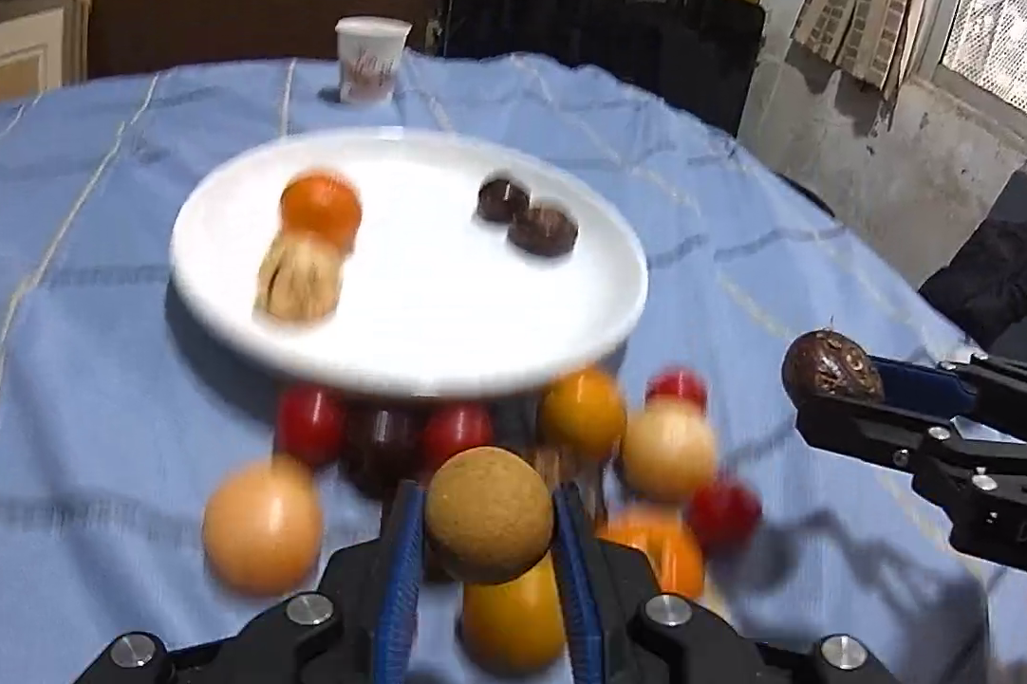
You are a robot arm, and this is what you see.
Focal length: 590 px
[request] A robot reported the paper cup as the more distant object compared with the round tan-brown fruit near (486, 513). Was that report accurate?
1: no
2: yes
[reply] 2
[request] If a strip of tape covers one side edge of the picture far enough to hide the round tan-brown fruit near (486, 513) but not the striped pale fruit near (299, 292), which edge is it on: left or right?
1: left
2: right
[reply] 2
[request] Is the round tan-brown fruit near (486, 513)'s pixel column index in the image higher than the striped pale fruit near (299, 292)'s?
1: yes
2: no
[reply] 1
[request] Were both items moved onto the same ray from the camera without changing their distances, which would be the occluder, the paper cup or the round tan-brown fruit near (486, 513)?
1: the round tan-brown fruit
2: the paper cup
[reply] 1
